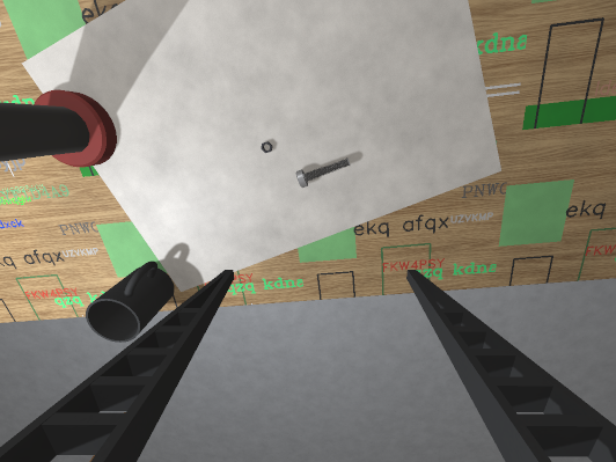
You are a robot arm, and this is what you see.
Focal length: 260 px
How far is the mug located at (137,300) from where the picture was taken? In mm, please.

I'd say 356 millimeters.

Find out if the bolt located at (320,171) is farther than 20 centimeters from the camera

Yes.

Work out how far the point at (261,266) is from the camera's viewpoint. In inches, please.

Approximately 15.8 inches.

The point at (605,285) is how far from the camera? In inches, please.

It's about 41.5 inches away.

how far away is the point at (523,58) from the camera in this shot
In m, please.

I'd estimate 0.275 meters.

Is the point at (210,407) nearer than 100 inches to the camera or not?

Yes.

